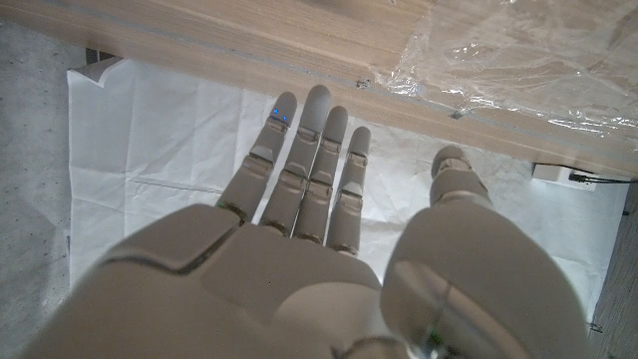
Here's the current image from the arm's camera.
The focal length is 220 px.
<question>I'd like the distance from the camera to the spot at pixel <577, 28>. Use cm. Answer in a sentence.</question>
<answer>By my estimate, the spot at pixel <577, 28> is 13.6 centimeters from the camera.</answer>
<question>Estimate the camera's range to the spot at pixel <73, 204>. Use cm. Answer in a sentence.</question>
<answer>The spot at pixel <73, 204> appears at a camera distance of 55.1 centimeters.</answer>
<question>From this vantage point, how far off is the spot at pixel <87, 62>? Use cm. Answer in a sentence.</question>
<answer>The photo places the spot at pixel <87, 62> at a depth of 50.4 centimeters.</answer>
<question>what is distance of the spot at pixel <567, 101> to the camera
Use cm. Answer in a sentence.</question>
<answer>The spot at pixel <567, 101> has a depth from the camera of 23.5 centimeters.</answer>
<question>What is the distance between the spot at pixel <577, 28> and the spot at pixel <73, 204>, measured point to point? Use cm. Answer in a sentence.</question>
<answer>As the crow flies, the spot at pixel <577, 28> to the spot at pixel <73, 204> is 89.1 centimeters.</answer>
